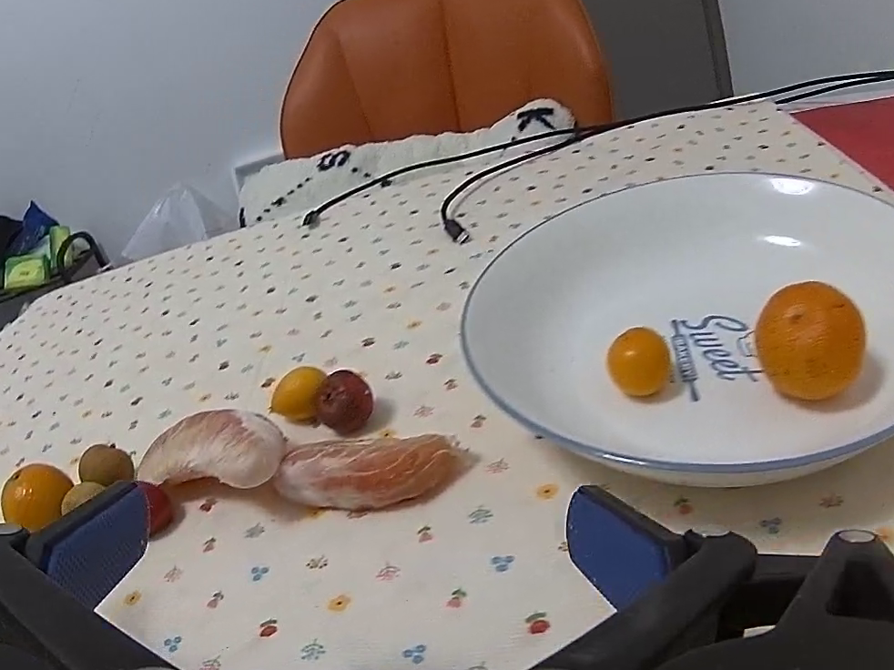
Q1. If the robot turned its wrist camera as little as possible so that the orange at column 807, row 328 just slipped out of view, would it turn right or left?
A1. Left

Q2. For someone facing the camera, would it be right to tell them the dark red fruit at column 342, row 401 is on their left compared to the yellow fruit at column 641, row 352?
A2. No

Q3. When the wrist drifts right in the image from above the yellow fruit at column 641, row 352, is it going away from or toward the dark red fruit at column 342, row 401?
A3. Away from

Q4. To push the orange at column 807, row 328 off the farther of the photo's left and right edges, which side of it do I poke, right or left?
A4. Right

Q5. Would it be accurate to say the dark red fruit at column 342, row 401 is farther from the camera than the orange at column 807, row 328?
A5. Yes

